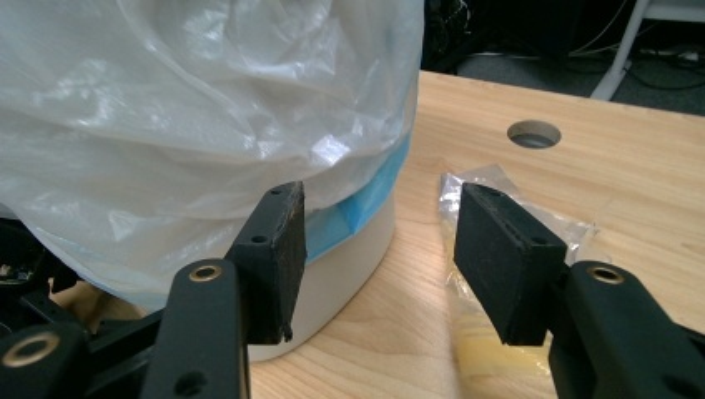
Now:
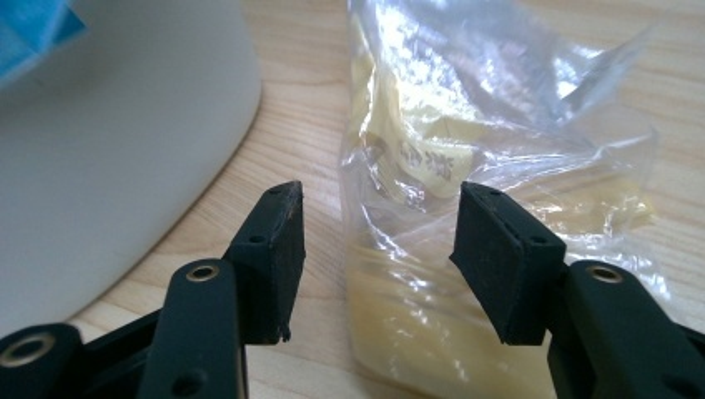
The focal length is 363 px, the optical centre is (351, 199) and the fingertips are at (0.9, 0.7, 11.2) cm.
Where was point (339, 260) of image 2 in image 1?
[446, 334]
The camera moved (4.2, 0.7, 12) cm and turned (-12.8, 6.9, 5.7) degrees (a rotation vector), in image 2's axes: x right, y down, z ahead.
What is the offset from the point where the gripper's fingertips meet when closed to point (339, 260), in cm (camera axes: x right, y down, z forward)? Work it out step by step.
In image 1: (446, 334)
Lens distortion: small
With the camera's turn undone = (446, 334) rotated by (12.8, -6.9, -5.7) degrees = (405, 238)
Parallax in x = 405 - 339 = 66 px
Pixels from centre = 405 - 351 = 54 px
Depth = (focal length * move right - pixels from centre * move ahead) / parallax = (363 * 4.2 - 54 * 12) / 66 = (1524.6 - 648) / 66 = 876.6 / 66 = 13.3 cm
Right of the camera = (x - centre x) * depth / focal length = (339 - 351) * 13.3 / 363 = -0.4 cm
Down from the camera = (y - centre y) * depth / focal length = (260 - 199) * 13.3 / 363 = 2.2 cm
Offset = (right, down, depth) - fingertips = (-0.4, 2.2, 13.3) - (0.9, 0.7, 11.2) = (-1.3, 1.5, 2.1) cm
Between the fingers? no
